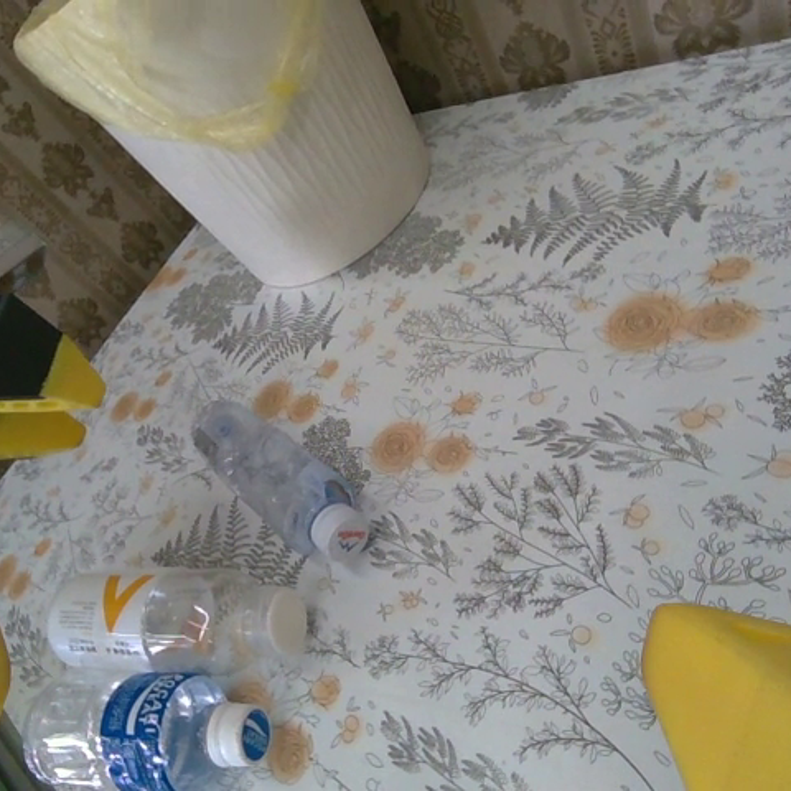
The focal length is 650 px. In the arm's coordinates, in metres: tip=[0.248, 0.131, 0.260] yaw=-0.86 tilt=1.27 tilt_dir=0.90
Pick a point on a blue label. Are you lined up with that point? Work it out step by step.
Blue label: at (140, 725)
Spot straight below the gripper: below the image
Offset right in the image ≈ -0.227 m
Offset up in the image ≈ 0.077 m
Image right, in the arm's axes = (cos(yaw), sin(yaw)) = (cos(-0.86), sin(-0.86)) = (0.652, -0.758)
Image up, in the arm's axes = (-sin(yaw), cos(yaw)) = (0.758, 0.652)
Move = offset right * image right + offset up * image up = -0.227 * (0.652, -0.758) + 0.077 * (0.758, 0.652) = (-0.090, 0.222) m
Target = tip + move = (0.248, 0.131) + (-0.090, 0.222) = (0.158, 0.353) m
Distance to move = sqrt((-0.090)^2 + 0.222^2) = 0.240 m
Lined up (within 0.02 m)? 0.240 >= 0.02, so no
